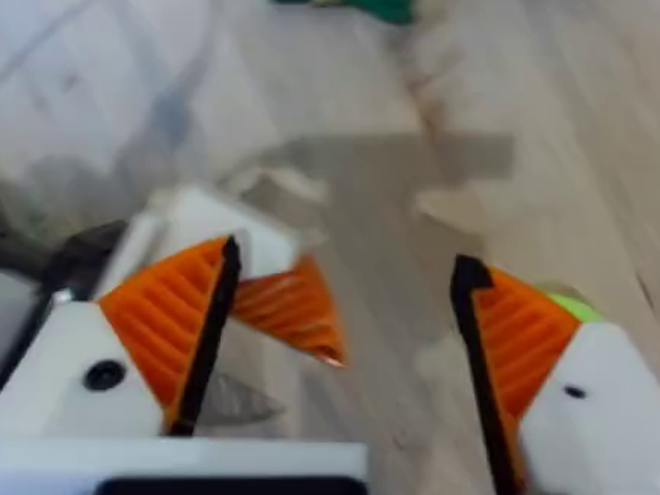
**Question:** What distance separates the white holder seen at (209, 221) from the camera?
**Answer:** I'd estimate 8.1 inches.

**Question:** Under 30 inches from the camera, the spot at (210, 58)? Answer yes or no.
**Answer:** Yes

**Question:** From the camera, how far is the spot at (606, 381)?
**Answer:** It's about 4.4 inches away.

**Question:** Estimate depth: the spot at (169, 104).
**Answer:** The depth is 14.8 inches.

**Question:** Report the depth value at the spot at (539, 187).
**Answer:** 15.1 inches, roughly.

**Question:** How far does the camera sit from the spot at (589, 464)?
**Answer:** Looks like 3.7 inches.

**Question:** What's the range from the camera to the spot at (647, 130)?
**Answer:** 14.8 inches, roughly.

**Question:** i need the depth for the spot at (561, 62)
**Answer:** The spot at (561, 62) sits about 14.6 inches away.

